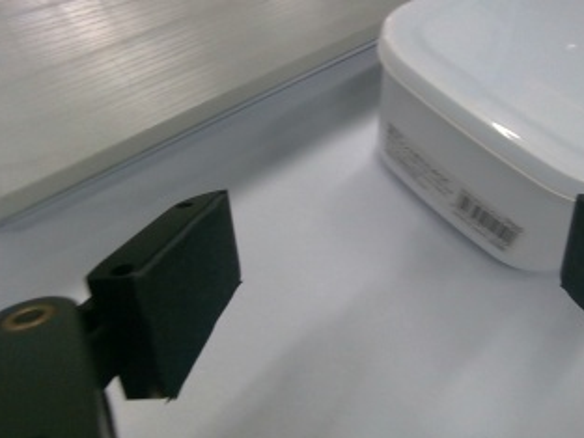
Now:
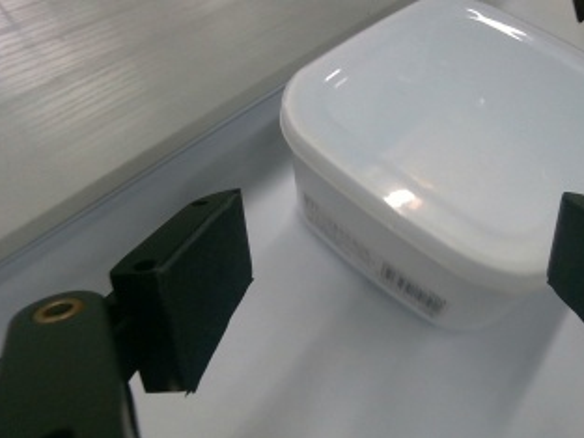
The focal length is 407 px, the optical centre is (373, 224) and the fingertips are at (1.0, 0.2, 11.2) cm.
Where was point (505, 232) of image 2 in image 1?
out of view
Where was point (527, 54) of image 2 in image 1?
out of view
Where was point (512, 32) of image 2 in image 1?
out of view
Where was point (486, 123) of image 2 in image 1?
[575, 67]
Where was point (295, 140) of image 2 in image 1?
[390, 60]
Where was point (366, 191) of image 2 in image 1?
[457, 104]
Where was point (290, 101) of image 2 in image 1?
[389, 27]
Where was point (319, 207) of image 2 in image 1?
[403, 136]
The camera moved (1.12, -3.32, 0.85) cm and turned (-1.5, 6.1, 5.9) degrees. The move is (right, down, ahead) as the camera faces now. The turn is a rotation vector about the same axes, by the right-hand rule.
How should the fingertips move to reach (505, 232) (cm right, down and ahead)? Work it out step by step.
Match in image 1: out of view, so can't triangulate
Estimated depth ≈ 11.7 cm
Right of the camera = (x - centre x) · depth / focal length = (505 - 373) · 11.7 / 407 = 3.8 cm
Down from the camera = (y - centre y) · depth / focal length = (232 - 224) · 11.7 / 407 = 0.2 cm
Offset = (right, down, depth) - fingertips = (3.8, 0.2, 11.7) - (1.0, 0.2, 11.2) = (2.8, 0.0, 0.5) cm
Between the fingers? maybe
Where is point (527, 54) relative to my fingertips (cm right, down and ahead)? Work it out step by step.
Match in image 1: out of view, so can't triangulate
Estimated depth ≈ 16.8 cm
Right of the camera = (x - centre x) · depth / focal length = (527 - 373) · 16.8 / 407 = 6.4 cm
Down from the camera = (y - centre y) · depth / focal length = (54 - 224) · 16.8 / 407 = -7.0 cm
Offset = (right, down, depth) - fingertips = (6.4, -7.0, 16.8) - (1.0, 0.2, 11.2) = (5.4, -7.2, 5.6) cm
Between the fingers? no
